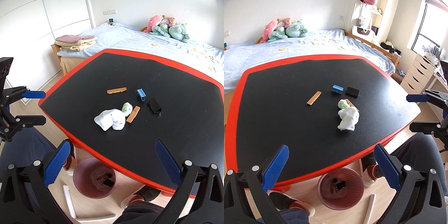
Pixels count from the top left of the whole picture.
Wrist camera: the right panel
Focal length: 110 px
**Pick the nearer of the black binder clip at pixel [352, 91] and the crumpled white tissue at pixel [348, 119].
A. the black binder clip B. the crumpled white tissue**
B.

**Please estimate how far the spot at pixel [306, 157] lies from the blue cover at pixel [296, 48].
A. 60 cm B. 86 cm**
B.

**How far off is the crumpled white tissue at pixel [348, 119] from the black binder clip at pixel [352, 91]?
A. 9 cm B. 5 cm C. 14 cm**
C.

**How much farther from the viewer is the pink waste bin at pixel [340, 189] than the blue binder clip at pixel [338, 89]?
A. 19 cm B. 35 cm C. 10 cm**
A.

